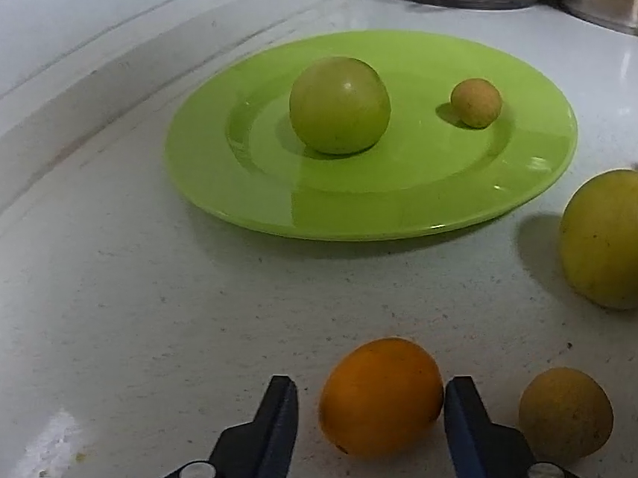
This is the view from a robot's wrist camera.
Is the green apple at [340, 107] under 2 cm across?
no
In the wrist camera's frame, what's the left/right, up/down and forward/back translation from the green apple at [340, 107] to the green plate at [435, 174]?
right 4.4 cm, down 2.9 cm, forward 0.9 cm
